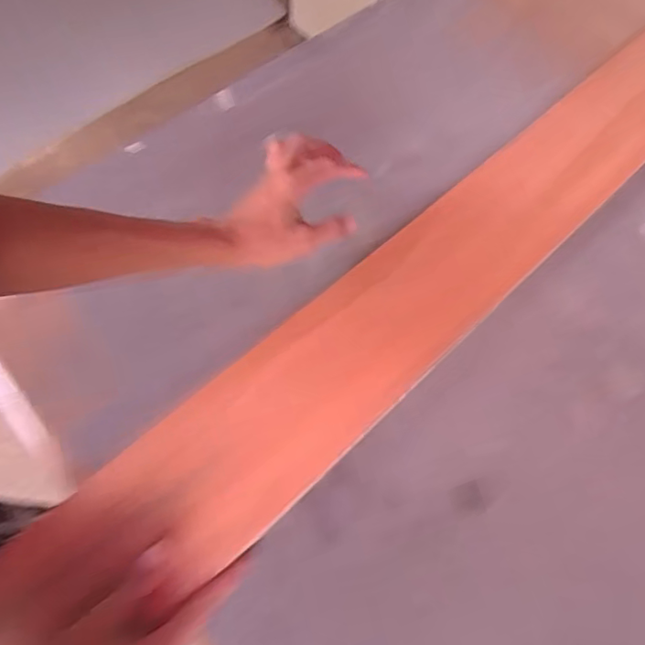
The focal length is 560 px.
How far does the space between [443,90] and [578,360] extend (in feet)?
1.293

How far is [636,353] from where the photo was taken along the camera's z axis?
0.579m

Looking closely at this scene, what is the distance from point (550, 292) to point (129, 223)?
1.427ft

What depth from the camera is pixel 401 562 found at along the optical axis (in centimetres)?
51.9

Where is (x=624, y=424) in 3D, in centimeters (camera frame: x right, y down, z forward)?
(30.6, 10.0, 55.2)

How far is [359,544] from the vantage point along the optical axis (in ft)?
1.721

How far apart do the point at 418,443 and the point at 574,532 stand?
0.521ft

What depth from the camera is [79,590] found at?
0.490m

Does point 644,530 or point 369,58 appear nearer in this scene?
point 644,530

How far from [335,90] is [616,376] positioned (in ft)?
1.583

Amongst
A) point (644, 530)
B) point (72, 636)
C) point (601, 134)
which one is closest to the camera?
point (72, 636)

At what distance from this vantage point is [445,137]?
0.671 metres

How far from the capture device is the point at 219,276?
605 millimetres

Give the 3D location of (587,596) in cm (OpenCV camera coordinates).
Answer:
(23.1, 23.2, 49.4)

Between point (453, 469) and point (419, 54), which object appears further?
point (419, 54)

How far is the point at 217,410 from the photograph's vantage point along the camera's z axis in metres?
0.536

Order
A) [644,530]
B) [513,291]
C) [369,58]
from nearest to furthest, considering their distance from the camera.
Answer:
[644,530] → [513,291] → [369,58]

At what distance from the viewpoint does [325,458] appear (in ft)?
1.754

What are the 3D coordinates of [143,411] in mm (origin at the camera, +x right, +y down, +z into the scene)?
(-192, 91, 651)

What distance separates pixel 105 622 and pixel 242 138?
0.491 m

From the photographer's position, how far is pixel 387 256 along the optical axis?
1.958 feet

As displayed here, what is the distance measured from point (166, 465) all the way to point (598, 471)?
0.402 meters

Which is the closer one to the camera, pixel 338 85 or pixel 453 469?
pixel 453 469
